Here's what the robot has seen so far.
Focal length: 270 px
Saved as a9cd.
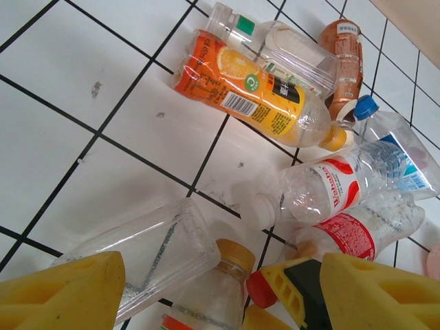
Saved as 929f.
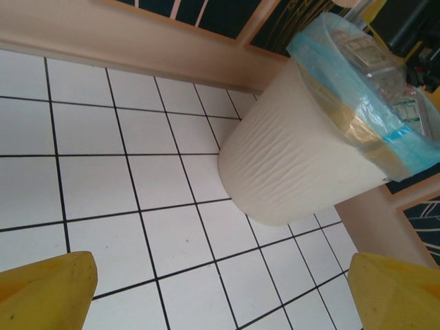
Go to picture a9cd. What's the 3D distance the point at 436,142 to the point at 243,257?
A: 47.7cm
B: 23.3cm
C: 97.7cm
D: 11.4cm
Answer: A: 47.7cm
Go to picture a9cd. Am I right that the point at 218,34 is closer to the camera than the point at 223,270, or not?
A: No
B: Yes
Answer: A: No
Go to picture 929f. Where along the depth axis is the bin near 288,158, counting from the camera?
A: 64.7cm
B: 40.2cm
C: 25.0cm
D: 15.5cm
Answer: B: 40.2cm
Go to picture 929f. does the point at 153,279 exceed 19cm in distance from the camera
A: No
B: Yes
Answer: B: Yes
